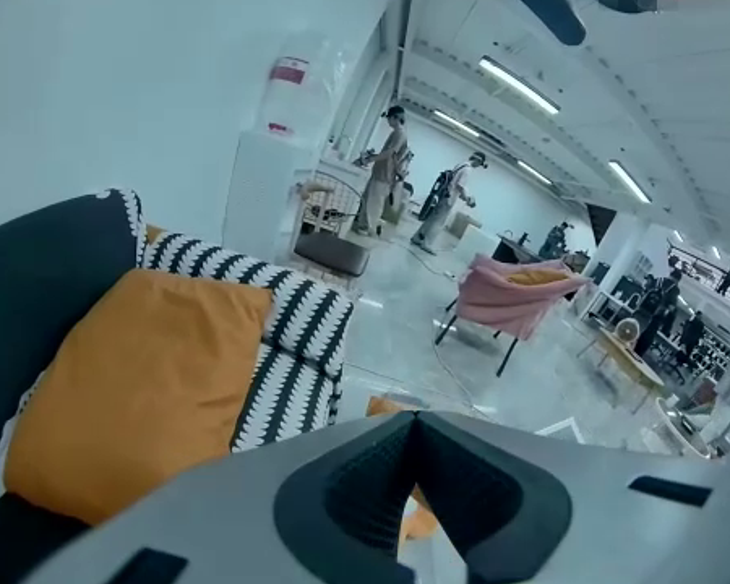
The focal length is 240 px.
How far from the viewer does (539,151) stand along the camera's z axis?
3.60 metres

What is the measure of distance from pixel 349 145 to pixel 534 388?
2827 mm

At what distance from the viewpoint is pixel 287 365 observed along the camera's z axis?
0.59 metres

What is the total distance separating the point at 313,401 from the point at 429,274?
234.7 centimetres

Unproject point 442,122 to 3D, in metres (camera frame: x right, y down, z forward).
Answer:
(1.363, -3.312, 4.014)

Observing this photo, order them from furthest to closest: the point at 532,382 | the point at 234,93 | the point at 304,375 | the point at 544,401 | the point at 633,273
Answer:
the point at 633,273, the point at 532,382, the point at 544,401, the point at 234,93, the point at 304,375

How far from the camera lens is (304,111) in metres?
0.92

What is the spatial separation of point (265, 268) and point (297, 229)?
0.51m

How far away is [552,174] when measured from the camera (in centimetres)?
365.7

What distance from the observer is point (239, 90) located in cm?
74.7

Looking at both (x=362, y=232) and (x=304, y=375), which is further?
(x=362, y=232)

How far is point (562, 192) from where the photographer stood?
368.7 cm

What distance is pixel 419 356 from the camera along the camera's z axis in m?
1.41

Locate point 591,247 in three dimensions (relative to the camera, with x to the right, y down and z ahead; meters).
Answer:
(4.547, -0.940, 3.645)

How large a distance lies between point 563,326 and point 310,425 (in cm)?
384.2

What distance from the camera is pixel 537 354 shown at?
188.2 centimetres

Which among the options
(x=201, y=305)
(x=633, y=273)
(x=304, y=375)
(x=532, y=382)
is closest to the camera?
(x=201, y=305)

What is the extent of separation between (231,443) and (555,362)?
255.0cm

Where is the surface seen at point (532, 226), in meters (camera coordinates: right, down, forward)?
(3.199, -1.306, 3.943)

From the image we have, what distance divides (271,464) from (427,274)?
8.945ft

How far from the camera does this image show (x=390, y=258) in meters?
2.73

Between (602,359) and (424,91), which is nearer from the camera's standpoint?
(602,359)
